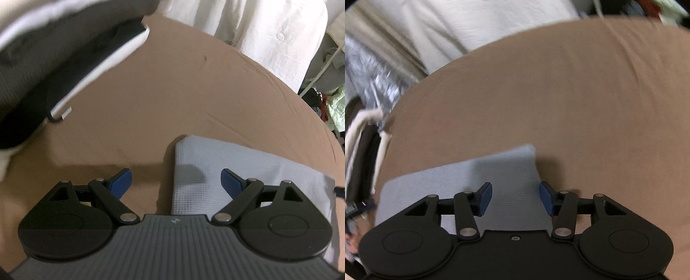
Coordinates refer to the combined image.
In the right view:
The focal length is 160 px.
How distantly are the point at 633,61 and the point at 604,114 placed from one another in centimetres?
12.4

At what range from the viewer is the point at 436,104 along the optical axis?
37.6 cm

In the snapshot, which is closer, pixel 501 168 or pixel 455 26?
pixel 501 168

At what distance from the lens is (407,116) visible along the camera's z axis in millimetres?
470

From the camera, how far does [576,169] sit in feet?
0.512

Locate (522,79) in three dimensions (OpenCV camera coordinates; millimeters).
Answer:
(11, -121, 255)

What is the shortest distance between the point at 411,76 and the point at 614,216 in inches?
51.20

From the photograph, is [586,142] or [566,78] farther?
[566,78]

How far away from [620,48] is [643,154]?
199 mm

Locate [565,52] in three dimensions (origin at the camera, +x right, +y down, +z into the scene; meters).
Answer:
(0.090, -0.177, 0.240)

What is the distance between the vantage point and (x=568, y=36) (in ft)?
0.852

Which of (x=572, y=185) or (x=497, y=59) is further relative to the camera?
(x=497, y=59)

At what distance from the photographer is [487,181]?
196mm

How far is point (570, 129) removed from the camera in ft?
0.584

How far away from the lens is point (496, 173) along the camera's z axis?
19.4 centimetres

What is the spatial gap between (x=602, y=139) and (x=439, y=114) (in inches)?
13.28

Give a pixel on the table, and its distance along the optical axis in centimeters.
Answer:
(561, 97), 20.3 centimeters

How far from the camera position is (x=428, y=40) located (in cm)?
59.6
